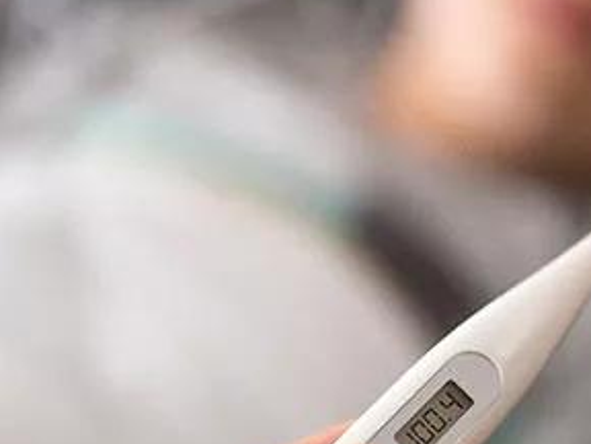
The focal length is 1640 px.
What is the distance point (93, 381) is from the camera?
0.63 metres

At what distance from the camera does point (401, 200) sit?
741mm

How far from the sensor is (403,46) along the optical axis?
0.80 metres

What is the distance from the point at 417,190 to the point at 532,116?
0.06m

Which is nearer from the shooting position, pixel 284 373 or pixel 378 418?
pixel 378 418

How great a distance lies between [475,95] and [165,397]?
22 cm

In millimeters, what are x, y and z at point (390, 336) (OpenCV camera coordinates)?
(35, 42, 599)

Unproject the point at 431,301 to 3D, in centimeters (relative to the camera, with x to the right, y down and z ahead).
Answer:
(5, 3, 61)

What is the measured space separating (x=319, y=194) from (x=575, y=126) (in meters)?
0.12

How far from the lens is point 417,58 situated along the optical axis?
781 millimetres

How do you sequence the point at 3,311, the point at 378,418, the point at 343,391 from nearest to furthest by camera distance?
1. the point at 378,418
2. the point at 343,391
3. the point at 3,311

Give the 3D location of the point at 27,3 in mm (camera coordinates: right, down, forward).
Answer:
(-139, -114, 894)

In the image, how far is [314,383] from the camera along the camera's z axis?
1.88 ft

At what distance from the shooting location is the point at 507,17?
0.72 m

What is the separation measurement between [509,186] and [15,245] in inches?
8.4

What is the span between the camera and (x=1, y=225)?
697mm

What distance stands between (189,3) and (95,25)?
0.05m

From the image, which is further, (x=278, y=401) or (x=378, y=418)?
(x=278, y=401)

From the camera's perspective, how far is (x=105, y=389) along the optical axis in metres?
0.62

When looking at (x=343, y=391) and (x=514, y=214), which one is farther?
(x=514, y=214)

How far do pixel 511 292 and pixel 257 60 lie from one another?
52 centimetres

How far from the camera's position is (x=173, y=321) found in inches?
25.6

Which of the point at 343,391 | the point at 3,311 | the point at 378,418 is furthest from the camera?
the point at 3,311
